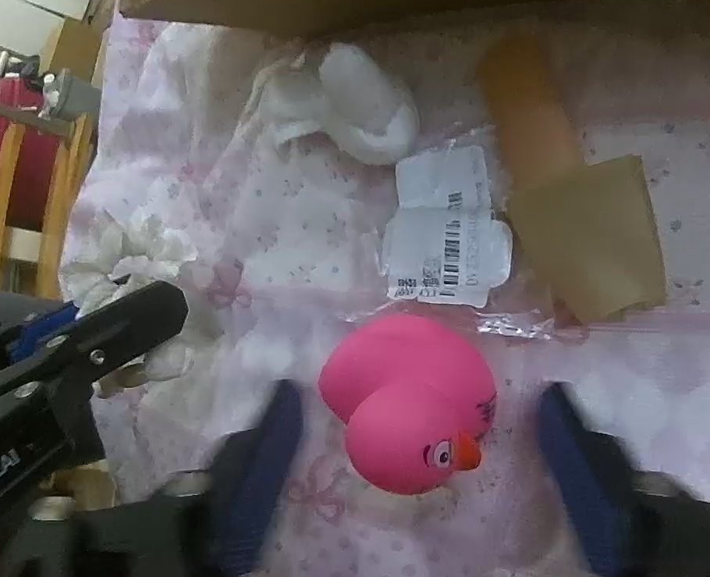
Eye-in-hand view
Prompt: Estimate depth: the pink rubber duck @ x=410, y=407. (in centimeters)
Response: roughly 10.7 cm

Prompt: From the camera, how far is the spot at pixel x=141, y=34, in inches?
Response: roughly 12.2 in

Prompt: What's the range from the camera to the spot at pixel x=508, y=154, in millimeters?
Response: roughly 135 mm

